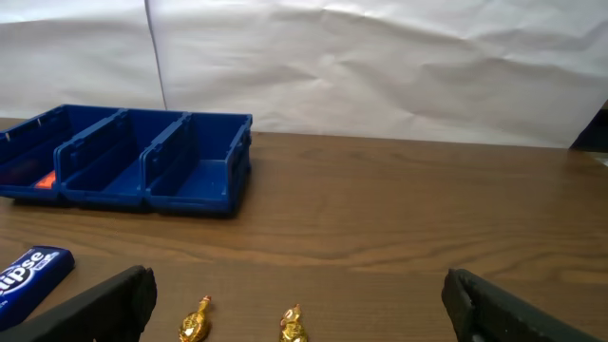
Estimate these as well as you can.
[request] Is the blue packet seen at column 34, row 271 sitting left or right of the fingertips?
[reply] It's left for the blue packet seen at column 34, row 271.
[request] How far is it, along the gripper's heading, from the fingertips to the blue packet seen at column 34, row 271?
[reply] About 11.9 cm along the axis.
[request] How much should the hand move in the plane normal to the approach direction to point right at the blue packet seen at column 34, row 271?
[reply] Shift 23.5 cm left and 12.8 cm down.
